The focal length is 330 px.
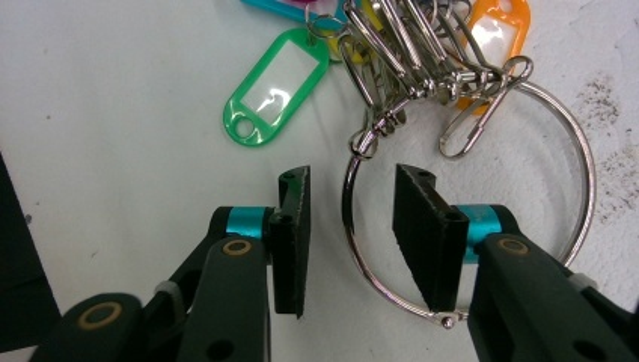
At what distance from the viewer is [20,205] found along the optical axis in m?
0.121

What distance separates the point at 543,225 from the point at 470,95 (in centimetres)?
5.7

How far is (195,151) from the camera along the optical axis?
0.121m

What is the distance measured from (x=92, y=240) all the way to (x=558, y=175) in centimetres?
17.3

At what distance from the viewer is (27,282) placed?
121 mm

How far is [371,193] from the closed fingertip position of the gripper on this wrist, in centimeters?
1.3

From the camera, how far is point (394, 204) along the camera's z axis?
11.0 cm

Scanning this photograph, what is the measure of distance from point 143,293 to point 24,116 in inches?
3.12

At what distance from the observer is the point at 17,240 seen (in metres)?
0.121

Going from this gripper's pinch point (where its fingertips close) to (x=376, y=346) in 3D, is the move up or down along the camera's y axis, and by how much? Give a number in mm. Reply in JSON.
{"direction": "down", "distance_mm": 54}

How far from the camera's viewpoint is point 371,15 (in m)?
0.105

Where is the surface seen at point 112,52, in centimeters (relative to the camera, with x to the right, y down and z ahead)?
(-7.7, -4.8, 12.1)

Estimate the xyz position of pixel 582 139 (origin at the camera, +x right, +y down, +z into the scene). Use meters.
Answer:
(0.095, -0.015, 0.117)

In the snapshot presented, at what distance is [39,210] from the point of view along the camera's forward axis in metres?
0.121

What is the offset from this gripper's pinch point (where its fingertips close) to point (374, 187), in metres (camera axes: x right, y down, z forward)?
(0.011, -0.004, 0.007)

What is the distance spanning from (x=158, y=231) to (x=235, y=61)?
0.069 meters

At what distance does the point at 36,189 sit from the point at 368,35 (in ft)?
0.430

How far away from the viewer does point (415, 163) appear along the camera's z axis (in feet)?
0.394

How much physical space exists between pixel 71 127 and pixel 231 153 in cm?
6.1

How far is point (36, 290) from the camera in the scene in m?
0.121

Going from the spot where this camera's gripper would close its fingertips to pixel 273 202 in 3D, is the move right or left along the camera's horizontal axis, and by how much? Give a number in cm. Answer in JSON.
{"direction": "left", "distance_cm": 2.6}

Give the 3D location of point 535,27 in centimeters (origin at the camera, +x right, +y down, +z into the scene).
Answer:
(8.0, -5.7, 12.1)
